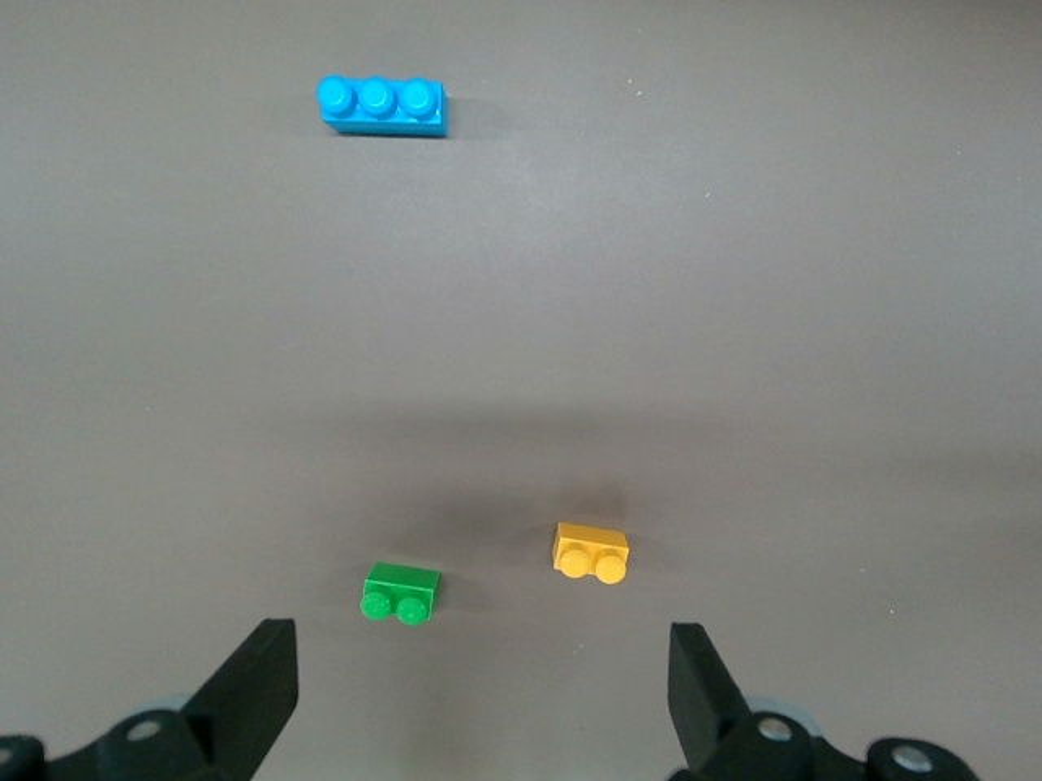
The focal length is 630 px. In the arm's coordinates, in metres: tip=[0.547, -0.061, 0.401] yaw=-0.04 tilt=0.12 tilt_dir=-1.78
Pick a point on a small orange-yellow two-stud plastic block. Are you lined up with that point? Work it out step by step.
Small orange-yellow two-stud plastic block: pixel (583, 549)
Going straight down, the gripper lands at: (523, 372)
Gap right in the image: about 0.052 m
Gap up in the image: about -0.152 m
Image right, in the arm's axes = (cos(yaw), sin(yaw)) = (cos(-0.04), sin(-0.04)) = (0.999, -0.040)
Image up, in the arm's axes = (-sin(yaw), cos(yaw)) = (0.040, 0.999)
Move = gap right * image right + gap up * image up = 0.052 * (0.999, -0.040) + (-0.152) * (0.040, 0.999) = (0.046, -0.154) m
New position = tip + move = (0.547, -0.061) + (0.046, -0.154) = (0.593, -0.215) m
Length of the move = sqrt(0.046^2 + (-0.154)^2) = 0.161 m
Lined up (within 0.02 m)? 0.161 >= 0.02, so no
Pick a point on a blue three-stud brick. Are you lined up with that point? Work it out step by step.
Blue three-stud brick: pixel (367, 106)
Going straight down, the gripper lands at: (523, 372)
Gap right in the image: about -0.115 m
Gap up in the image: about 0.215 m
Image right, in the arm's axes = (cos(yaw), sin(yaw)) = (cos(-0.04), sin(-0.04)) = (0.999, -0.040)
Image up, in the arm's axes = (-sin(yaw), cos(yaw)) = (0.040, 0.999)
Move = gap right * image right + gap up * image up = -0.115 * (0.999, -0.040) + 0.215 * (0.040, 0.999) = (-0.106, 0.219) m
New position = tip + move = (0.547, -0.061) + (-0.106, 0.219) = (0.441, 0.158) m
Length of the move = sqrt((-0.106)^2 + 0.219^2) = 0.243 m
Lined up (within 0.02 m)? 0.243 >= 0.02, so no
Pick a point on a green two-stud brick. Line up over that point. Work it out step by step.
Green two-stud brick: pixel (402, 593)
Going straight down, the gripper lands at: (523, 372)
Gap right in the image: about -0.109 m
Gap up in the image: about -0.189 m
Image right, in the arm's axes = (cos(yaw), sin(yaw)) = (cos(-0.04), sin(-0.04)) = (0.999, -0.040)
Image up, in the arm's axes = (-sin(yaw), cos(yaw)) = (0.040, 0.999)
Move = gap right * image right + gap up * image up = -0.109 * (0.999, -0.040) + (-0.189) * (0.040, 0.999) = (-0.116, -0.184) m
New position = tip + move = (0.547, -0.061) + (-0.116, -0.184) = (0.431, -0.245) m
Length of the move = sqrt((-0.116)^2 + (-0.184)^2) = 0.218 m
Lined up before moving (within 0.02 m)? 0.218 >= 0.02, so no
